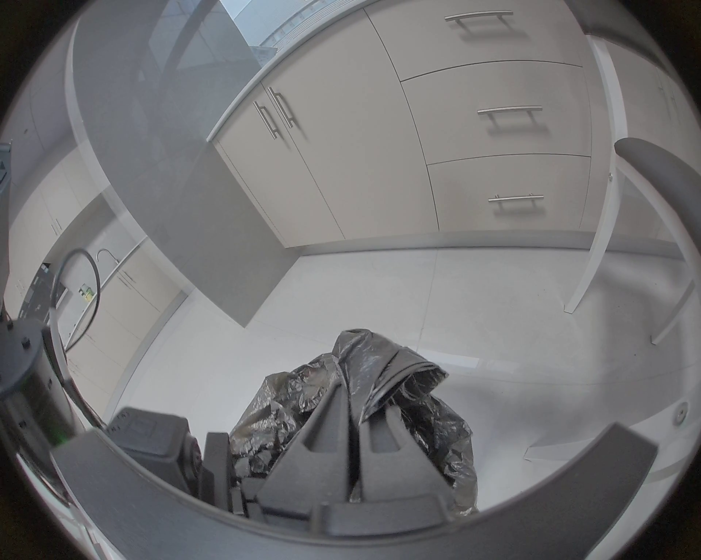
Question: From where this photo was taken, how far away is the surface at x=378, y=154?
A) 101.0 centimetres
B) 47.1 centimetres
Answer: B

Question: Of the two, the surface at x=372, y=207 and the surface at x=466, y=374, which is closest to the camera?
A) the surface at x=466, y=374
B) the surface at x=372, y=207
Answer: A

Question: For this image, is the surface at x=309, y=353 less than 80 centimetres away from the camera?
A) No
B) Yes
Answer: B

Question: What is the depth value of the surface at x=334, y=259?
A) 93.1 centimetres
B) 196.8 centimetres
Answer: A

